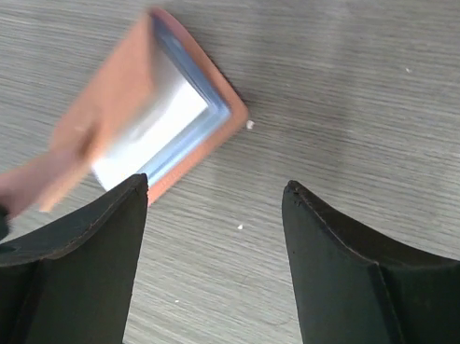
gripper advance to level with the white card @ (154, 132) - 6 centimetres
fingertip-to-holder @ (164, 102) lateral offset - 3 centimetres to the left
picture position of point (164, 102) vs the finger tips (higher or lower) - Higher
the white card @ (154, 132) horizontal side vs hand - Left
